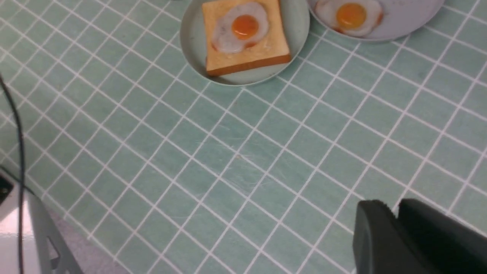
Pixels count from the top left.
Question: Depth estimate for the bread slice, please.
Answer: 466 mm

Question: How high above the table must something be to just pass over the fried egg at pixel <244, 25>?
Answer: 29 mm

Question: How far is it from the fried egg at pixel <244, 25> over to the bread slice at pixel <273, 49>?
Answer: 56 mm

